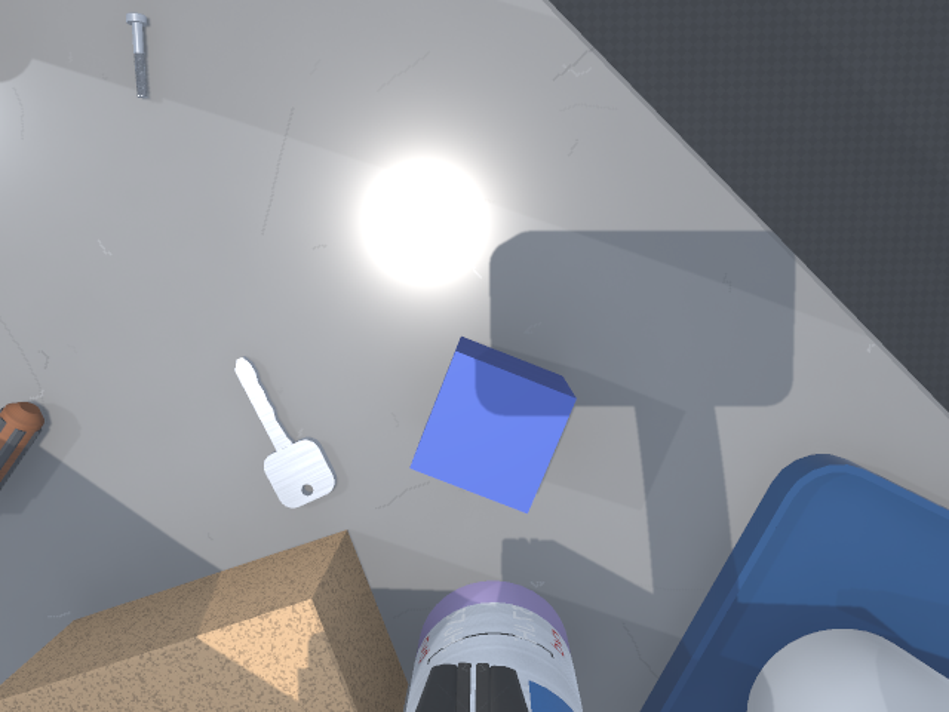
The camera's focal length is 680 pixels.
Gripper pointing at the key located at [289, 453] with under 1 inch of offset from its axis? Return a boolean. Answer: False
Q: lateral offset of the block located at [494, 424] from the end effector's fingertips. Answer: Probably 0.2 inches to the right.
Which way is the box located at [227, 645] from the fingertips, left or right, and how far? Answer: Looks like 2.7 inches to the left.
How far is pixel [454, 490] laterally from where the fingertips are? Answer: Roughly 0.3 inches to the left.
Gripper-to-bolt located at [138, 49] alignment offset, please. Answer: Needs 4.1 inches to the left and 5.3 inches up to point at the bolt located at [138, 49].
